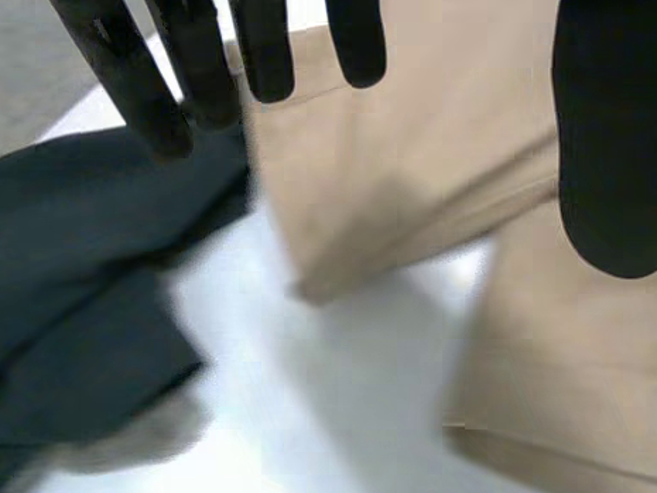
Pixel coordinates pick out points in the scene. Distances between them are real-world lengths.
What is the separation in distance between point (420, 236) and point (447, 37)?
162 mm

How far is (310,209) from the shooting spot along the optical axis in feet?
1.136

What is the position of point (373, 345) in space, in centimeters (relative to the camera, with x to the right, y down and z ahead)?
(2.2, 4.9, 27.4)

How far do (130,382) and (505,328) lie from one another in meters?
0.196

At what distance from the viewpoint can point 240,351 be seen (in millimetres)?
312

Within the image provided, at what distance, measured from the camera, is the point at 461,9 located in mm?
382

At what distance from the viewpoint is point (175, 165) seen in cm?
35.5

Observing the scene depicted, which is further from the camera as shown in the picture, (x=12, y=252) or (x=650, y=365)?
(x=12, y=252)

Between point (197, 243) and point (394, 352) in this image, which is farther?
point (197, 243)

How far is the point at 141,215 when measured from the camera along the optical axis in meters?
0.344

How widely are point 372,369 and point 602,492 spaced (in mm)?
110

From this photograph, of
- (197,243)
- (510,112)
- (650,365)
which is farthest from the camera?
(197,243)

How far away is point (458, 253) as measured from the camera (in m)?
0.278

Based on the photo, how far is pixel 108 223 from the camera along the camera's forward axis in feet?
1.140

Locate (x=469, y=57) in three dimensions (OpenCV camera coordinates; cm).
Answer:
(9.1, -12.3, 35.1)

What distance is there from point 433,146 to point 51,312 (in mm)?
243

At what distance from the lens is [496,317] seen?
9.67 inches

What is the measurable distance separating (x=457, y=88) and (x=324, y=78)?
109 mm

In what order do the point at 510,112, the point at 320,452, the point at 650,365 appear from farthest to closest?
1. the point at 510,112
2. the point at 320,452
3. the point at 650,365

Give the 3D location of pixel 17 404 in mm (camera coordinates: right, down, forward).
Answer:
(-170, 86, 311)

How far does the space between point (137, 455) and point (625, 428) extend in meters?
0.239

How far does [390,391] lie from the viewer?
0.846ft

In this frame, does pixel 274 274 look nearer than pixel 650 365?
No
